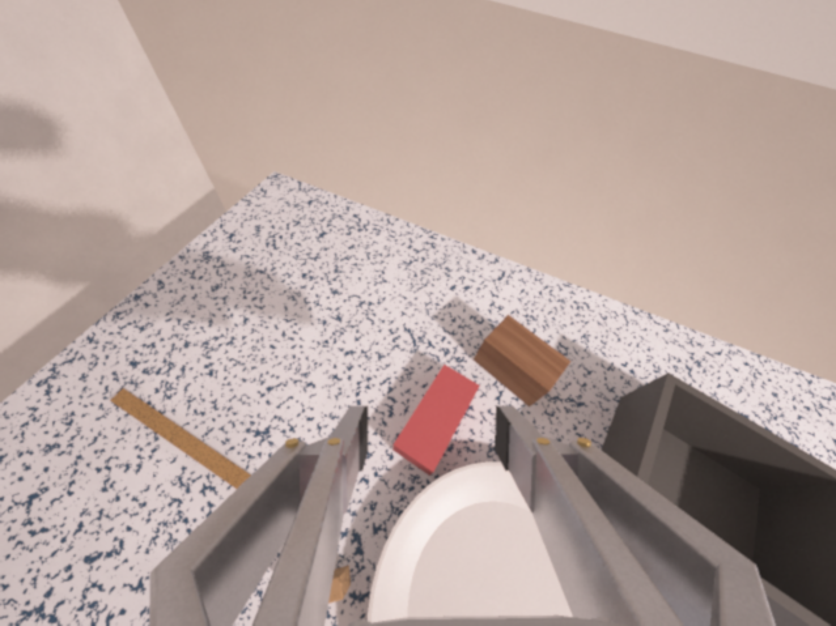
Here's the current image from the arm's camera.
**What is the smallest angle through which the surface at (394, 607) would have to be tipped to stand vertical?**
65°.

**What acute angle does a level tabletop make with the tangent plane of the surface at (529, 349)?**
0°.

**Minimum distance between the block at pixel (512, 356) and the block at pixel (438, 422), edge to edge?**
28 mm.

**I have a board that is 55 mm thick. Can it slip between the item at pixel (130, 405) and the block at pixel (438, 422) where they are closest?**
Yes.

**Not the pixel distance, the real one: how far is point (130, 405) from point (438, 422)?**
266 mm.

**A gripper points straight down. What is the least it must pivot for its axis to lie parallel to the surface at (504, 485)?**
62°.

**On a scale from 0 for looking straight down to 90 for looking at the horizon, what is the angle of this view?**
32°.

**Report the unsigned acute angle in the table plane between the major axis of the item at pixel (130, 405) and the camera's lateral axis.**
28°.

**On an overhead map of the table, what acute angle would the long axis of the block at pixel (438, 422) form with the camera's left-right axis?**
58°.

